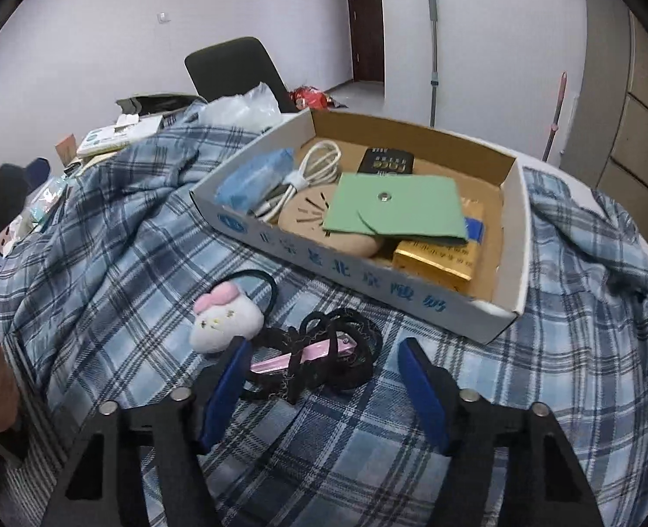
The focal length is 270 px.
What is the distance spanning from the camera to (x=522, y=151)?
0.937 meters

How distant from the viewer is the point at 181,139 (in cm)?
25.9

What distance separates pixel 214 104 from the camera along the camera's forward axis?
32.0 centimetres

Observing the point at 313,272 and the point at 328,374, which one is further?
the point at 313,272

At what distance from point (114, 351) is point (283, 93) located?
985 millimetres

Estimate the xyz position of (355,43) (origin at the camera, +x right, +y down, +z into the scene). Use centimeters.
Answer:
(46.0, -315.1, 284.9)

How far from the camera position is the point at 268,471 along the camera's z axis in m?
0.101

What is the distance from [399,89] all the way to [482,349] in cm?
131.5

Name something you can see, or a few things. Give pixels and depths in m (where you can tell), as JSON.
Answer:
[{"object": "black hair ties", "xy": [336, 351]}, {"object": "plush bunny tie", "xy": [227, 320]}, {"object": "cardboard box", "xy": [515, 242], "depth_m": 0.147}]

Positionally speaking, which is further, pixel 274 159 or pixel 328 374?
pixel 274 159

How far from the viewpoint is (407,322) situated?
5.88 inches

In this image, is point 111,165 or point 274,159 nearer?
point 274,159

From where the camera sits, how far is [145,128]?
356mm

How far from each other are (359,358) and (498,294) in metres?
0.097

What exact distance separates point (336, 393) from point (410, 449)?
1.95 inches

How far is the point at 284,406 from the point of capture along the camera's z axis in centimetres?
12.3

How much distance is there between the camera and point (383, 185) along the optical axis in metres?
0.191

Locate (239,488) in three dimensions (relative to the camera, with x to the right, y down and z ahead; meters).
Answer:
(-0.042, 0.112, 0.093)
